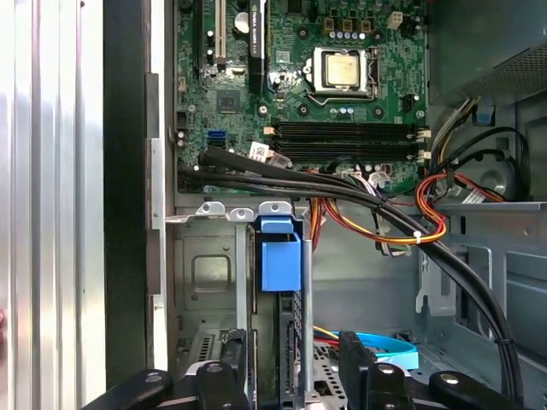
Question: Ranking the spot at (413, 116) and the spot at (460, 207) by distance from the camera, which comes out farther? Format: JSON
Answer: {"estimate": "spot at (413, 116)"}

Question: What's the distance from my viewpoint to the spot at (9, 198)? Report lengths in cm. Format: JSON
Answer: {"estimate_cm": 31.3}

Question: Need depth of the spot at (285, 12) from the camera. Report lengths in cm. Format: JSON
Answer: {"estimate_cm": 32.3}

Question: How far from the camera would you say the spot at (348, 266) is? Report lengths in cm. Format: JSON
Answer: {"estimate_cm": 34.5}

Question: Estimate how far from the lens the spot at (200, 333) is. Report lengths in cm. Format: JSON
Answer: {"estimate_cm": 31.8}

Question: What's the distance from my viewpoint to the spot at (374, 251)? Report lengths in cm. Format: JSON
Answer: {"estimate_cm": 34.9}

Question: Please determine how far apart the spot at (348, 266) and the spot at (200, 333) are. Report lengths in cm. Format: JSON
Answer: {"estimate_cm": 15.9}

